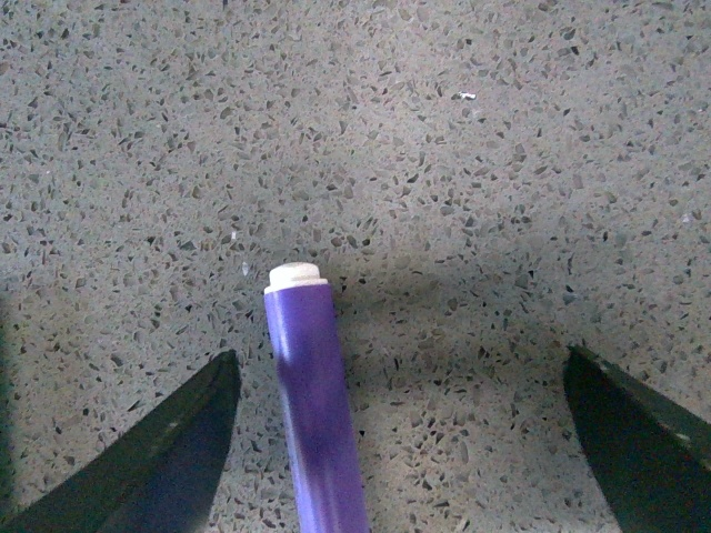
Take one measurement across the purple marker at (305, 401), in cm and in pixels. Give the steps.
Actual size: about 1.5 cm
Opposite edges: (282, 405), (346, 395)
Size in pixels = sqrt((346 - 282)^2 + (405 - 395)^2) = 65 px
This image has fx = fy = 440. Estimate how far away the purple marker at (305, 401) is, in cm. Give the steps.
Depth = focal length * actual size / size in pixels = 440 * 1.5 / 65 = 10.2 cm
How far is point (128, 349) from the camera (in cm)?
11.1
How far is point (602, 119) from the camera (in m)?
0.109
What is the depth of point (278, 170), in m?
0.113
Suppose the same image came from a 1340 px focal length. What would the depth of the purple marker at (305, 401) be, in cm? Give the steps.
Depth = focal length * actual size / size in pixels = 1340 * 1.5 / 65 = 30.9 cm
